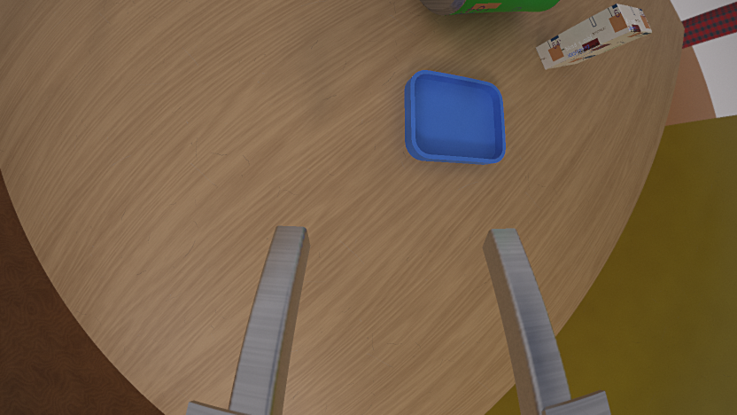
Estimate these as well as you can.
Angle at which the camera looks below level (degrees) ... 77°
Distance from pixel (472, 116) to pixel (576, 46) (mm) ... 112 mm
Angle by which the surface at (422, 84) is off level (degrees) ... 0°
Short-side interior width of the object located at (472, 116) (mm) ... 53 mm
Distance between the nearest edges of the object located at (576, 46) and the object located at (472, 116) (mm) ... 76 mm
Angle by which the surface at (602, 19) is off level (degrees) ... 90°
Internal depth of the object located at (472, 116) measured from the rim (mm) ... 9 mm
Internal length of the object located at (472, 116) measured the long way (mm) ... 66 mm
